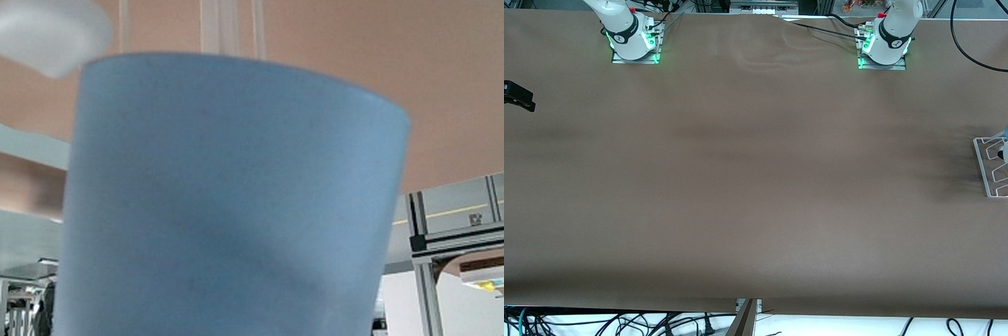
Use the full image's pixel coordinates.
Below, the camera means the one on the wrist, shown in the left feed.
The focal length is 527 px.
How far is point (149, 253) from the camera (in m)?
0.102
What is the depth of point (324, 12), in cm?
33.8
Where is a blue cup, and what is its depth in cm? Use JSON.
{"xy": [224, 296], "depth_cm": 10.3}
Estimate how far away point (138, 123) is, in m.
0.101
